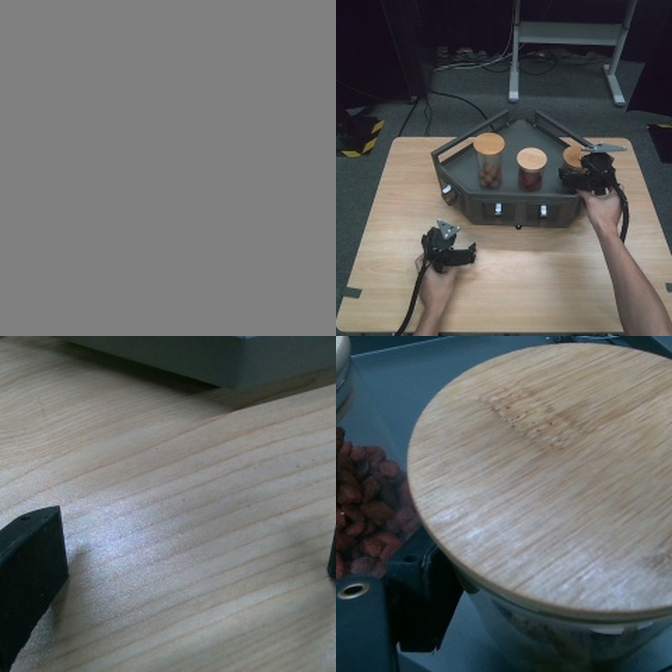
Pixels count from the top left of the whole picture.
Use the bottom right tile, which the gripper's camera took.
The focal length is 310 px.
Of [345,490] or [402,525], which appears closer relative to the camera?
[345,490]

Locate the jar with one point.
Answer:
(598,476)

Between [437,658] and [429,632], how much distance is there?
46mm

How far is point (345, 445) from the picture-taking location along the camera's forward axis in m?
0.098

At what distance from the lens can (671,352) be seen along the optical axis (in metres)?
0.129

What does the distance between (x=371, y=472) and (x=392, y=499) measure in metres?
0.016

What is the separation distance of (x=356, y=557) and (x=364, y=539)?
1.0cm

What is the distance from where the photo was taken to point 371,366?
0.259 m

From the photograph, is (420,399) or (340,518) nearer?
(340,518)

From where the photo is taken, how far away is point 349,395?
0.310ft

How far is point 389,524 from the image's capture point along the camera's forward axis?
0.126m

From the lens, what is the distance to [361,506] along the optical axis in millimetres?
113

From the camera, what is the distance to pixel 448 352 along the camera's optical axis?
259mm

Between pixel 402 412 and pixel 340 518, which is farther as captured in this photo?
pixel 402 412

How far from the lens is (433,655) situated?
112mm

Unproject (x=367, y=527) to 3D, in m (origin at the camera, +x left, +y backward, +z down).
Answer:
(0.049, -0.119, 0.008)

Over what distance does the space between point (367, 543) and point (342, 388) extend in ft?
0.188

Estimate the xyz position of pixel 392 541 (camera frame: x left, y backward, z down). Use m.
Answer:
(0.045, -0.131, 0.015)
